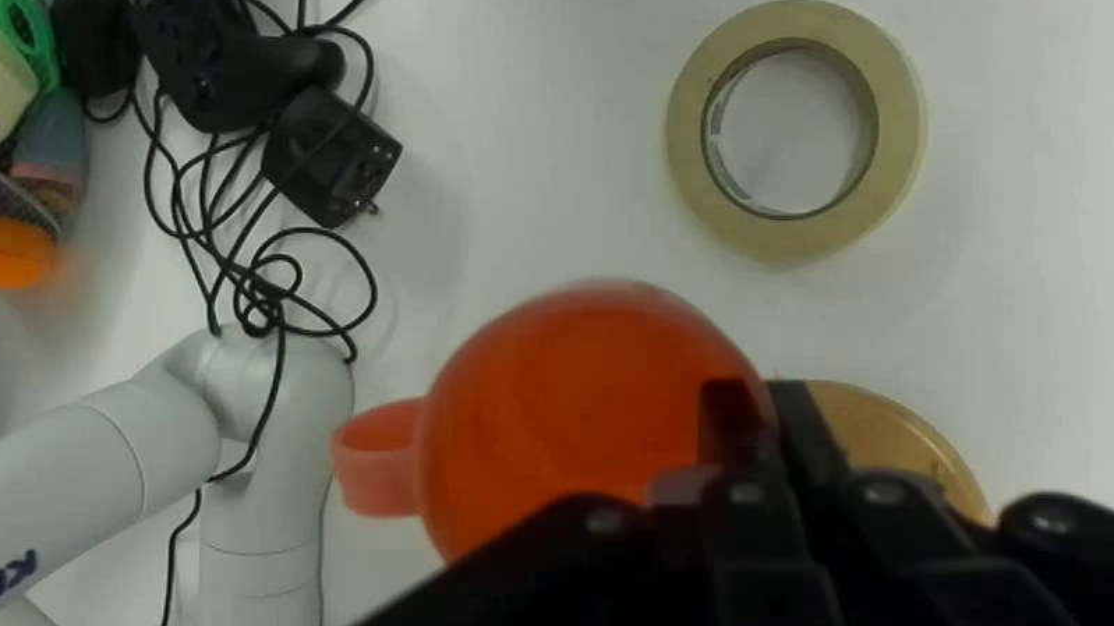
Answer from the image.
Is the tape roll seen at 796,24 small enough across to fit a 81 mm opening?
no

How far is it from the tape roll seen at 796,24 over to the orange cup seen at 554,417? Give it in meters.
Straight line: 0.33 m.

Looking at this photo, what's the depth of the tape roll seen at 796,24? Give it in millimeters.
450 mm, roughly.

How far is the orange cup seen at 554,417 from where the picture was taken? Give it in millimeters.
172 mm from the camera.

